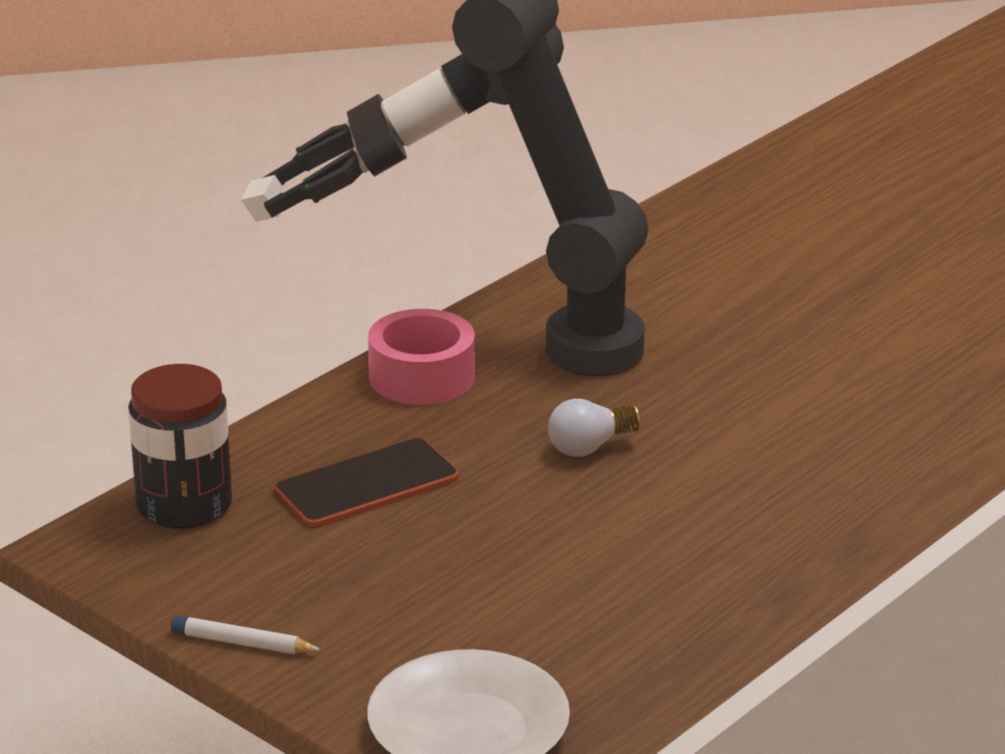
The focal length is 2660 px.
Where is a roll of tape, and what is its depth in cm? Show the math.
Pixel: (421, 356)
Edge pixels: (368, 356), (474, 356)
Size in pixels = 474 - 368 = 106 px
Actual size ≈ 10.2 cm
Depth = focal length · actual size / size in pixels = 2660 · 10.2 / 106 = 256.0 cm
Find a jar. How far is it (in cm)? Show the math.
Pixel: (180, 446)
Edge pixels: (175, 363), (184, 528)
Size in pixels = √((184 - 175)² + (528 - 363)²) = 165 px
Actual size ≈ 14.7 cm
Depth = focal length · actual size / size in pixels = 2660 · 14.7 / 165 = 237.0 cm
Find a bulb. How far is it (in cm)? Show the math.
Pixel: (588, 426)
Edge pixels: (548, 427), (639, 427)
Size in pixels = 639 - 548 = 91 px
Actual size ≈ 8.9 cm
Depth = focal length · actual size / size in pixels = 2660 · 8.9 / 91 = 260.2 cm
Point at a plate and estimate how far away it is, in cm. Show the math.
Pixel: (468, 705)
Edge pixels: (369, 701), (567, 701)
Size in pixels = 567 - 369 = 198 px
Actual size ≈ 15.9 cm
Depth = focal length · actual size / size in pixels = 2660 · 15.9 / 198 = 213.6 cm
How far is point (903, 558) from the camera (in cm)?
235.1
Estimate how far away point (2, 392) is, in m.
3.827
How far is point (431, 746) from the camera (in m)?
2.117
